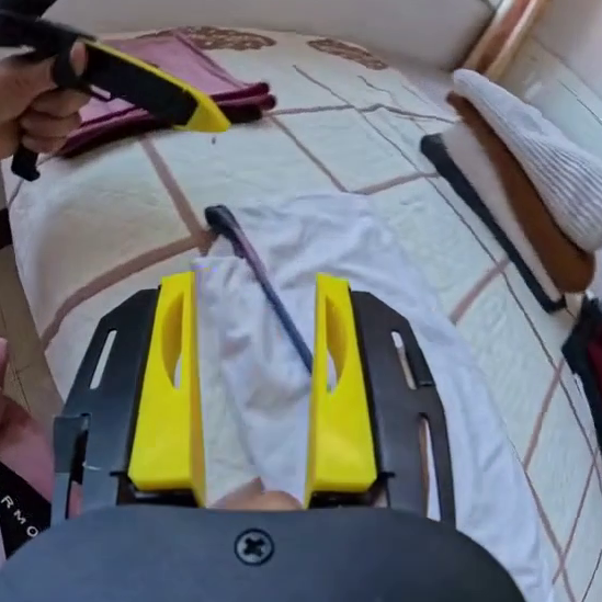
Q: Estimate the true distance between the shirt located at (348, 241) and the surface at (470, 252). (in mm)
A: 216
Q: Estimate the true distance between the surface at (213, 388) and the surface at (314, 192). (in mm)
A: 256
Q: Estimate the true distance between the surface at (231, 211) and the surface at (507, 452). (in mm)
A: 385
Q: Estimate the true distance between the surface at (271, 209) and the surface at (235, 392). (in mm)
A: 193
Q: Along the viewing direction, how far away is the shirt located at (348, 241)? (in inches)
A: 12.9
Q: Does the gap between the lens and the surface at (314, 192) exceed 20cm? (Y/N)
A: Y
